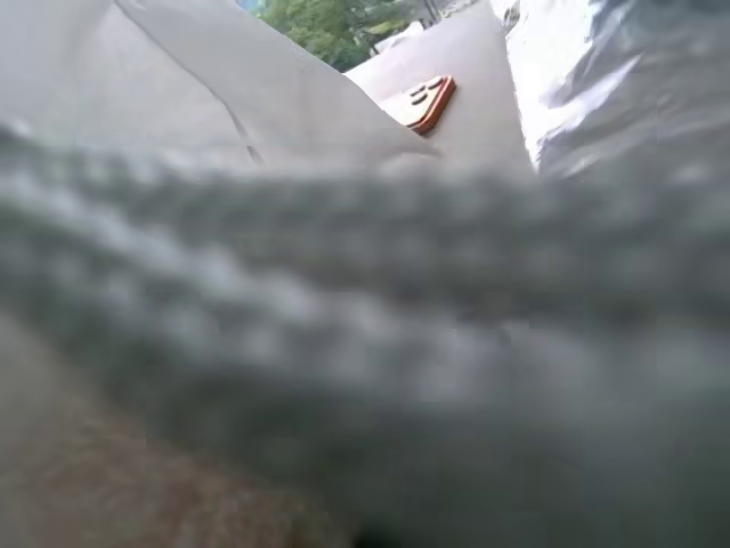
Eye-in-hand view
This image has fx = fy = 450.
Prompt: camera to the towel located at (378, 343) distance pls
[a] 6 inches [b] 11 inches [c] 20 inches [d] 4 inches
Response: d

Prompt: Quick one: depth of the point at (130, 467)? In inches, please. Round it.
Response: 3 inches.

Prompt: What's the camera depth reading for the point at (251, 470)?
[a] 3 inches [b] 7 inches [c] 2 inches
Response: a

Prompt: Am I right that the point at (445, 402) is closer to the camera than the point at (111, 233), or not?
[a] Yes [b] No
Response: a

Prompt: From this vantage point, how far off is the point at (460, 432)?
[a] 9 inches [b] 5 inches [c] 3 inches
Response: c

Prompt: Need depth of the point at (292, 376) from the camera.
[a] 5 inches [b] 3 inches
Response: b

